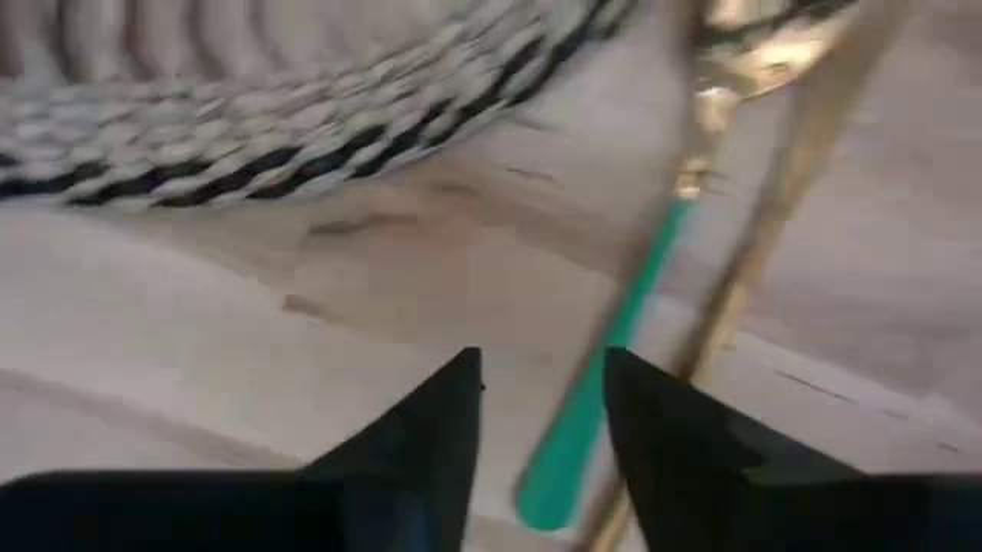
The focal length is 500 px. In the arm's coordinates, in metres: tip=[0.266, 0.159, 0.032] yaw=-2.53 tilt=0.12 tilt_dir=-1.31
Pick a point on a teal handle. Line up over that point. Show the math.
Teal handle: pixel (557, 466)
Where the gripper would land: (525, 305)
Error right in the picture ≈ 0.012 m
Error up in the picture ≈ -0.055 m
Picture right, in the arm's axes = (cos(yaw), sin(yaw)) = (cos(-2.53), sin(-2.53)) = (-0.819, -0.574)
Picture up, in the arm's axes = (-sin(yaw), cos(yaw)) = (0.574, -0.819)
Move = error right × picture right + error up × picture up = 0.012 × (-0.819, -0.574) + (-0.055) × (0.574, -0.819) = (-0.041, 0.038) m
Goal = tip + move = (0.266, 0.159) + (-0.041, 0.038) = (0.225, 0.197) m
Distance to move = √((-0.041)² + 0.038²) = 0.056 m
Lined up before the move (within 0.02 m)? 0.056 ≥ 0.02, so no
